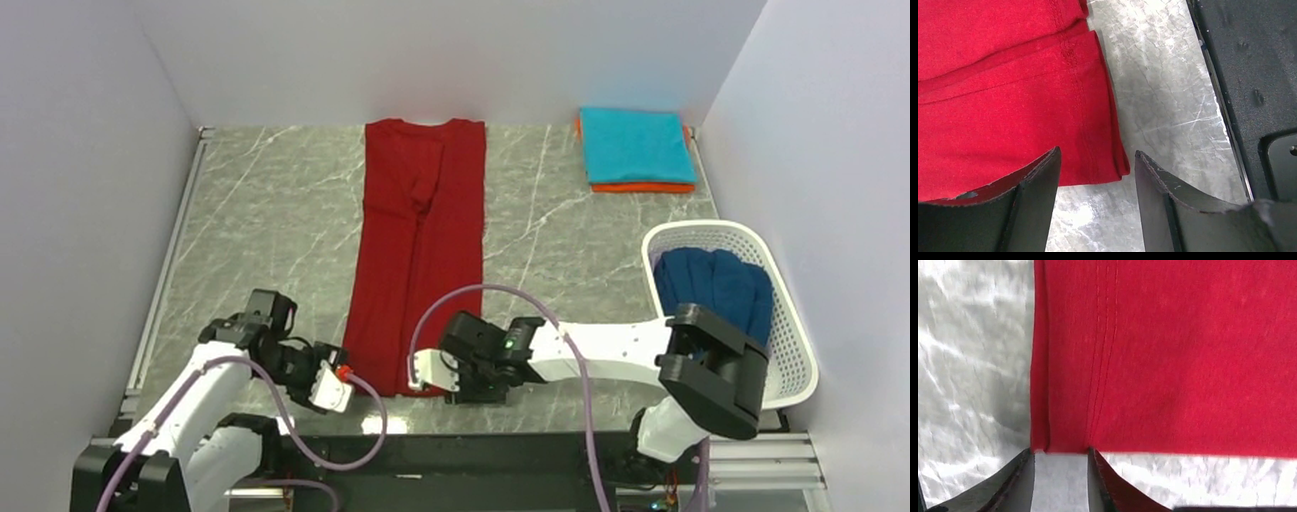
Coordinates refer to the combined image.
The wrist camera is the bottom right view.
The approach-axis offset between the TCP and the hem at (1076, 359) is 18 millimeters.
